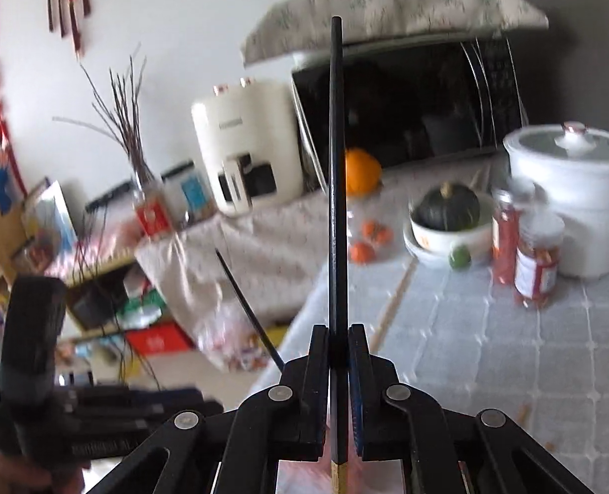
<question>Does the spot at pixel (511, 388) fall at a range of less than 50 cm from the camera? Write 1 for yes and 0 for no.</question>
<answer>1</answer>
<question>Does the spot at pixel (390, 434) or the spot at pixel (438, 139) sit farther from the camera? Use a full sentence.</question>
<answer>As for the spot at pixel (390, 434) and the spot at pixel (438, 139), the farther away is the spot at pixel (438, 139).</answer>
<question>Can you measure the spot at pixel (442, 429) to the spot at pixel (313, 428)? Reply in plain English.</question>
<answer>Straight-line distance, the spot at pixel (442, 429) to the spot at pixel (313, 428): 3.1 cm.</answer>
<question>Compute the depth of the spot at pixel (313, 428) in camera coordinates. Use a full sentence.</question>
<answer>The camera sees the spot at pixel (313, 428) at a depth of 6.6 cm.</answer>
